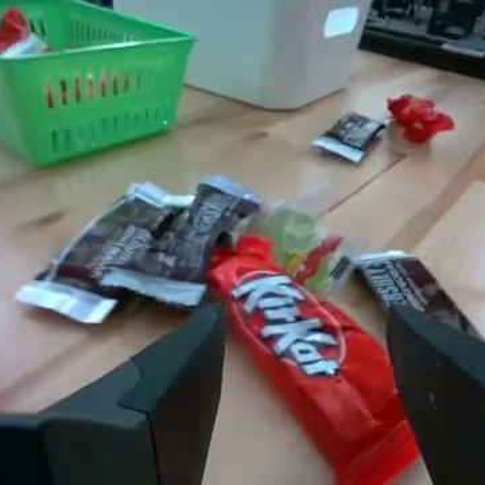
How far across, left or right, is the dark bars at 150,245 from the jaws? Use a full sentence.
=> The left/right gap between the gripper fingers and the dark bars at 150,245 measures 5.3 cm left.
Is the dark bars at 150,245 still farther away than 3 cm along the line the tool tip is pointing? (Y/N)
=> Y
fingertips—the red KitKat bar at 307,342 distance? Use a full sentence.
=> Measured from the fingertips, the red KitKat bar at 307,342 is 1.7 cm away.
